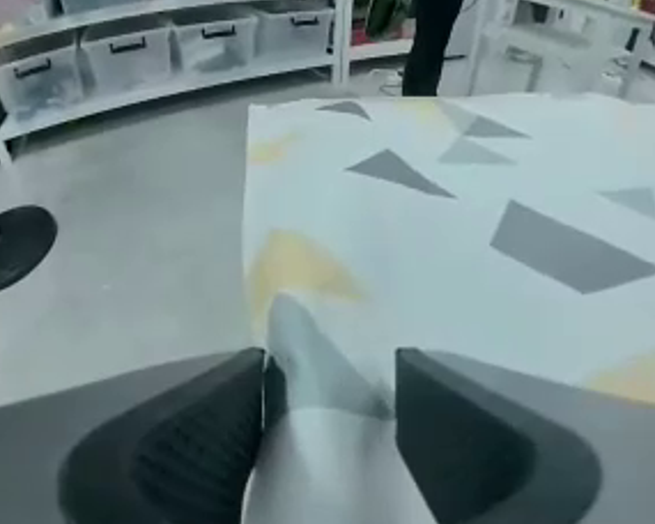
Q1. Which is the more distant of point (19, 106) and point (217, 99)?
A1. point (217, 99)

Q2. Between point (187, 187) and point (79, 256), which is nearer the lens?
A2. point (79, 256)

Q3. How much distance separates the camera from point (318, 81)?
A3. 1984 millimeters

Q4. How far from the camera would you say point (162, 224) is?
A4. 1138 millimeters

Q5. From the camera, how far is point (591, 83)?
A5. 923 millimeters

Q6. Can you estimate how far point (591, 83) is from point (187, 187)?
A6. 1540 millimeters

